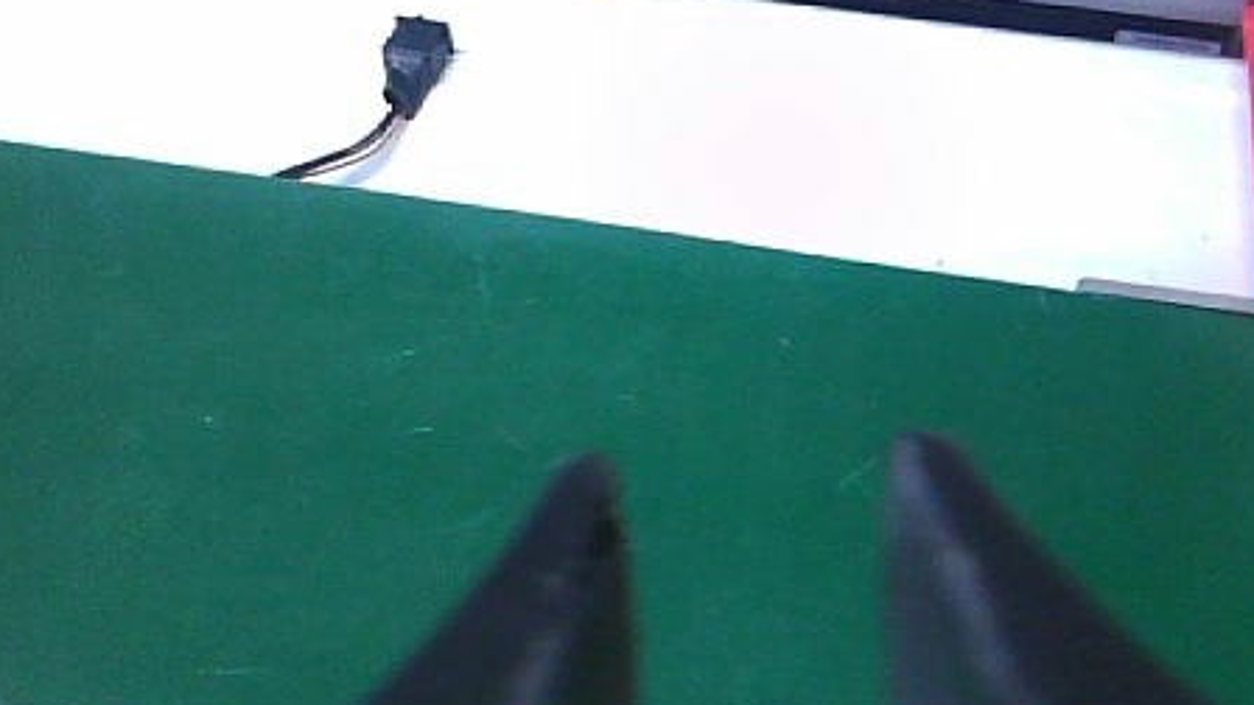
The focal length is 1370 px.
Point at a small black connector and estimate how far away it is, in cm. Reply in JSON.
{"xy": [418, 51], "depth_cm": 49.7}
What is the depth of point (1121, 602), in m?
0.302
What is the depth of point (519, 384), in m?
0.337
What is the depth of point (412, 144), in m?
0.484
